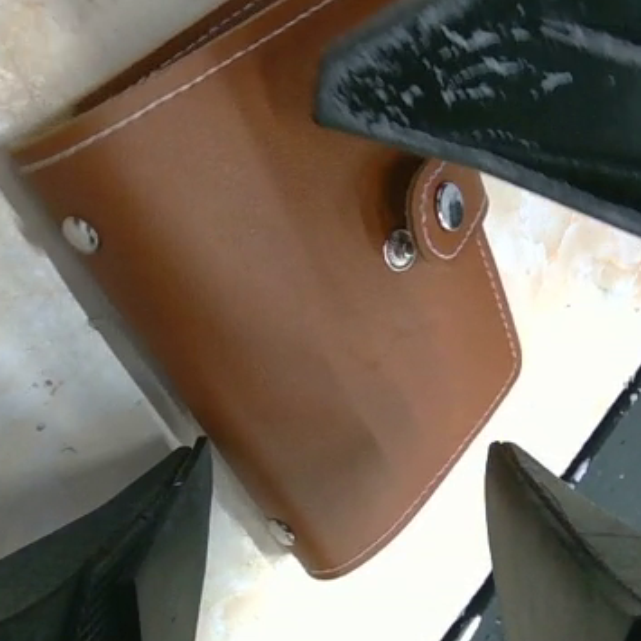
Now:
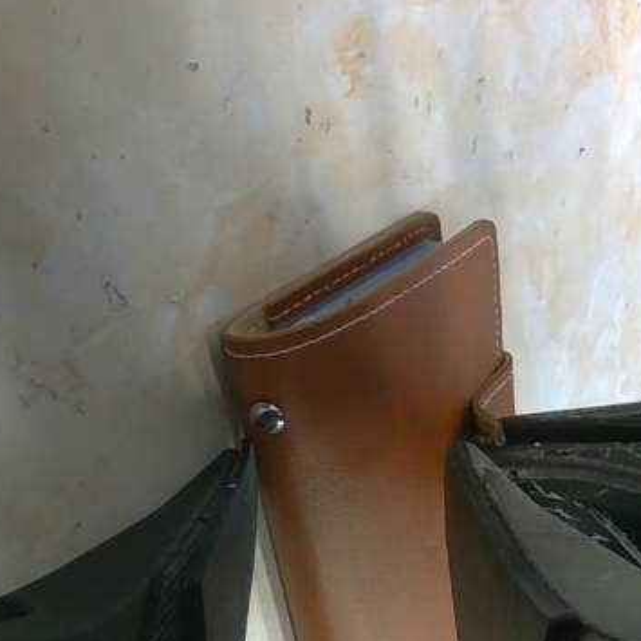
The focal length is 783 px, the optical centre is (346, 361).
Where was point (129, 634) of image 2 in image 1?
on the gripper
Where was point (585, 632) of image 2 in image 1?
on the gripper
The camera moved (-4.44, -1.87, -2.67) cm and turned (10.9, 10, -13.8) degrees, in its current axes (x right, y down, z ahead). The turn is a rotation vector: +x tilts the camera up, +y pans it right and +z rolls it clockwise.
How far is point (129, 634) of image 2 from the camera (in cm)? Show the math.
In image 1: it moves with the camera, so can't triangulate
Depth by eye: about 6.5 cm
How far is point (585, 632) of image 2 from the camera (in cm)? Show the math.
In image 1: it moves with the camera, so can't triangulate
Depth by eye: about 6.3 cm
